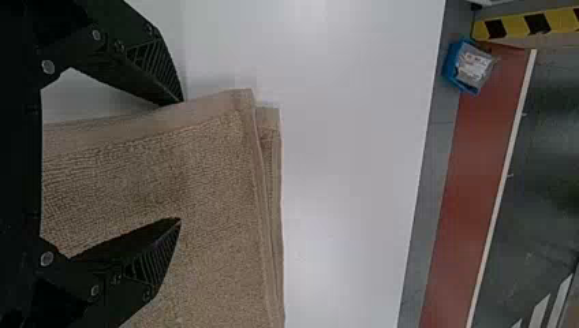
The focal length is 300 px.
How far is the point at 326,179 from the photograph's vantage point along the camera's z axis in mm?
276

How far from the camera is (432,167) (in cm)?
183.3

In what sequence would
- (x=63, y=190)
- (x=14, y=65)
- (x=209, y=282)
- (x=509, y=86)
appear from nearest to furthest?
1. (x=14, y=65)
2. (x=63, y=190)
3. (x=209, y=282)
4. (x=509, y=86)

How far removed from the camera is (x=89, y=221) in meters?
0.180

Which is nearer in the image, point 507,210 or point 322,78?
point 322,78

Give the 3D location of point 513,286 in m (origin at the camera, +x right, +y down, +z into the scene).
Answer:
(2.541, 1.397, 3.313)

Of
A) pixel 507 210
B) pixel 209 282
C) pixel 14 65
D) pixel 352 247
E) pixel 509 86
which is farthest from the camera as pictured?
pixel 507 210

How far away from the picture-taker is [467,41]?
5.282 feet

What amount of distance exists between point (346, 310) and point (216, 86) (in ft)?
0.944

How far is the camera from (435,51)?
31.4 centimetres

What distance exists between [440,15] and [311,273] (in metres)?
0.297

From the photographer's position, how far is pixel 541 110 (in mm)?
2575

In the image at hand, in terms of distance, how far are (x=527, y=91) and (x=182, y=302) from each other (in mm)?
2982

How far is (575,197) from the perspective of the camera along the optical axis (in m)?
3.852

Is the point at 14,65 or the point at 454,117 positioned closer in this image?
the point at 14,65

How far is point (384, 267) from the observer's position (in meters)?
0.362

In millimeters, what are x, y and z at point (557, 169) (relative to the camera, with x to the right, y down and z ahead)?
(2934, 64, 3203)

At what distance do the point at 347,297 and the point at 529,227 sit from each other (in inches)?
149.30

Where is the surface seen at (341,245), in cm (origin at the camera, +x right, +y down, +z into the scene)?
(5.5, 8.6, 31.0)

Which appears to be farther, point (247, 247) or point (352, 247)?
point (352, 247)

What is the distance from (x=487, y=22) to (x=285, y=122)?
195.4cm

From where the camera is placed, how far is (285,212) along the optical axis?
0.260m

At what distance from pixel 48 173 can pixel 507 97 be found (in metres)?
2.709
